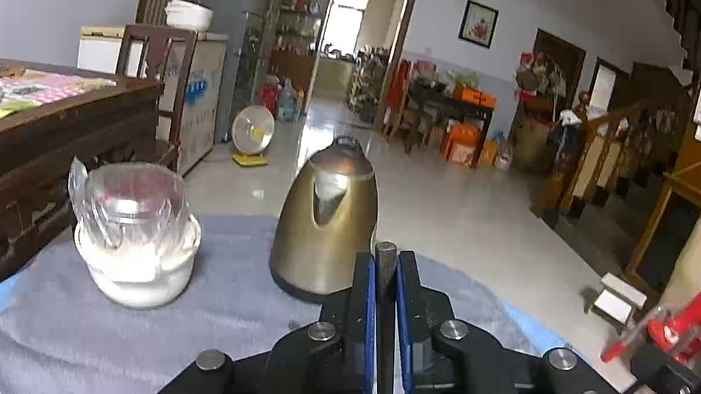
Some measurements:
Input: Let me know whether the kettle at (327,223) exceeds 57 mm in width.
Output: yep
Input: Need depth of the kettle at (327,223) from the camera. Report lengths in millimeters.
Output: 459 mm
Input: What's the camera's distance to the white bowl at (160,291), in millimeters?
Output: 361 mm
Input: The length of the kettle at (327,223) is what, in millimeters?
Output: 243 mm
